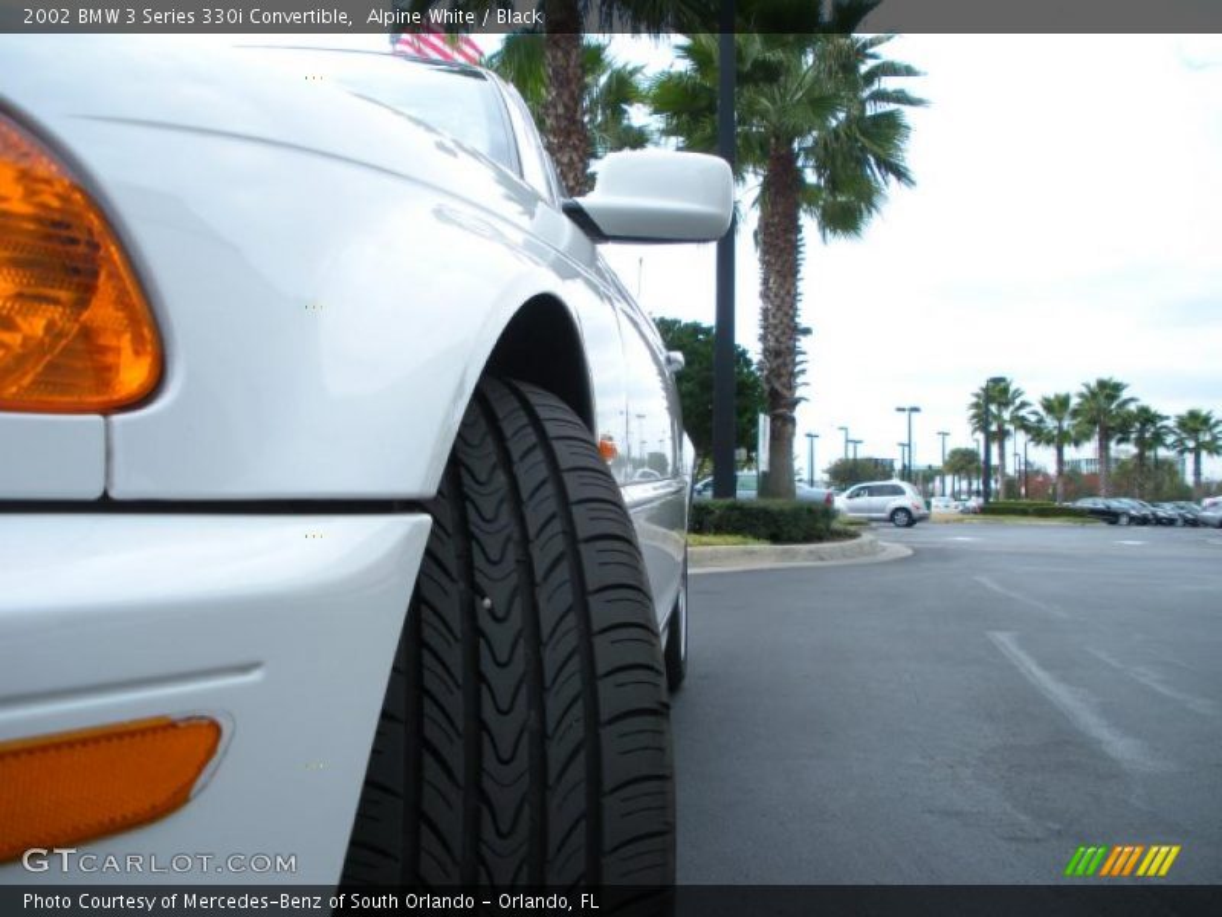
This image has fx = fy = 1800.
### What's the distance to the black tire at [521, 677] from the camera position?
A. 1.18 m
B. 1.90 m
B

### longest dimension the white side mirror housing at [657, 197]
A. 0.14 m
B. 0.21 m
B

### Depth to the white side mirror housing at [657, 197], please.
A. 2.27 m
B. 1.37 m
A

